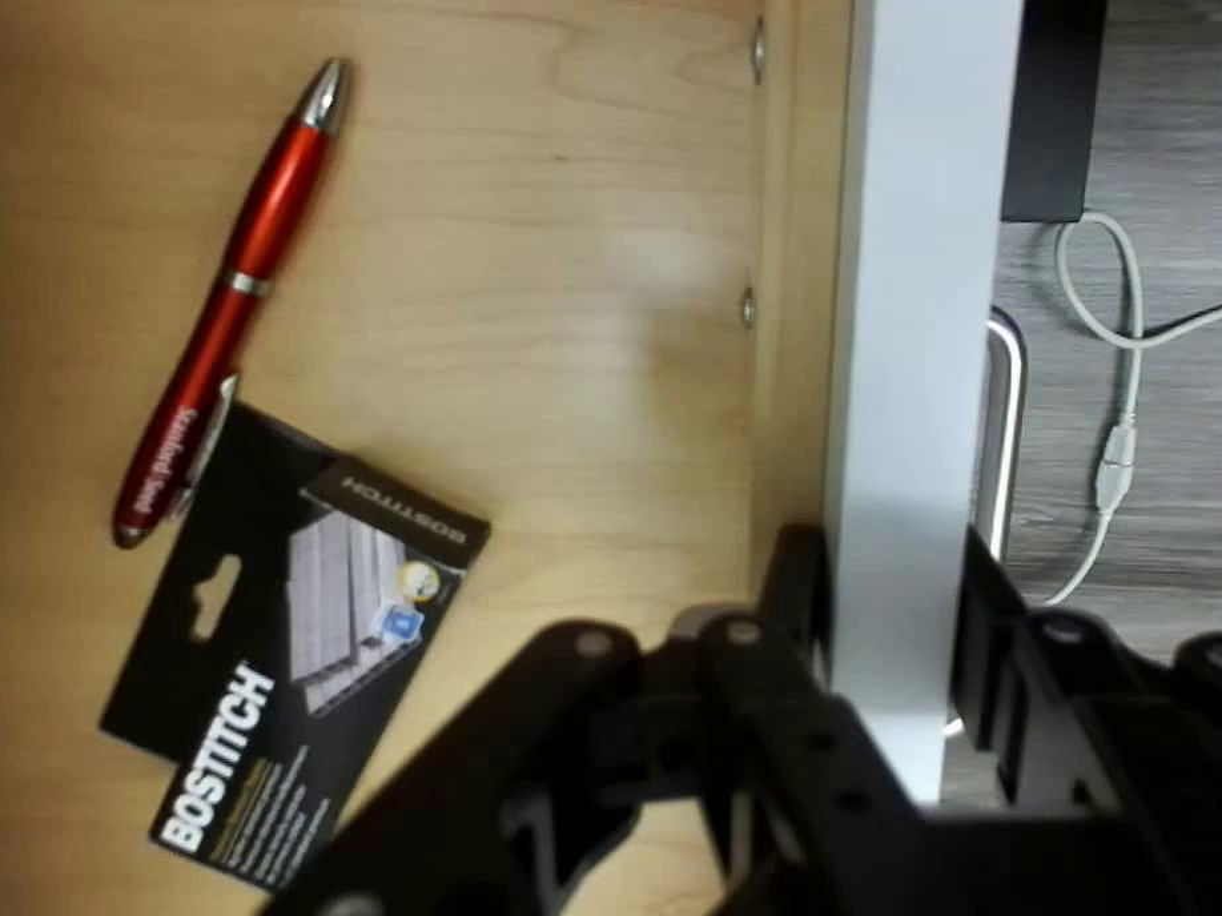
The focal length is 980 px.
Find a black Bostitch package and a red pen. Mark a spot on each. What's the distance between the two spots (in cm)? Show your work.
Black Bostitch package: pixel (257, 703), depth: about 26.5 cm
Red pen: pixel (175, 450), depth: about 24.8 cm
Offset across the image: about 6.9 cm
Depth offset = 26.5 - 24.8 = 1.7 cm
Total distance = sqrt(offset across the image^2 + depth offset^2) = sqrt(6.9^2 + 1.7^2) = 7.1 cm
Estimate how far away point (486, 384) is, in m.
0.25
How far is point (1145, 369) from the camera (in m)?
0.91
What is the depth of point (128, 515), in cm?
25.4
